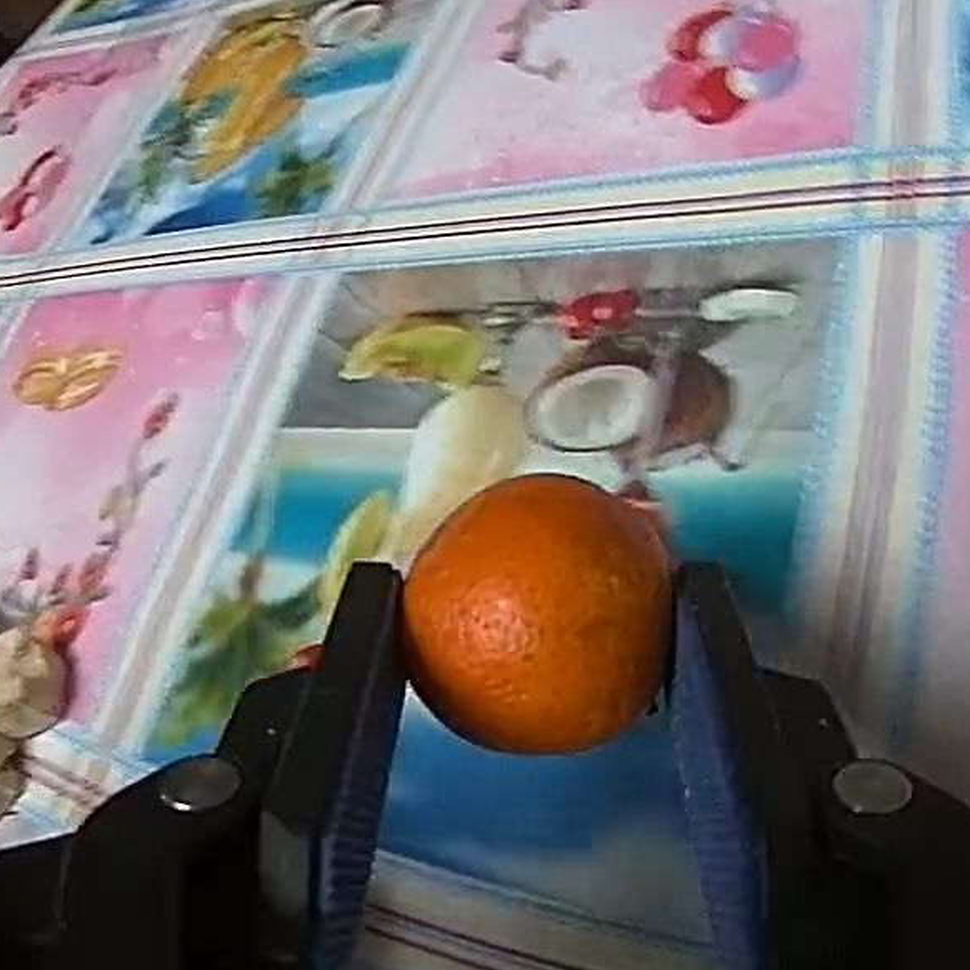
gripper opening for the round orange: 3 cm
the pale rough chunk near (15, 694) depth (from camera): 20 cm
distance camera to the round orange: 10 cm
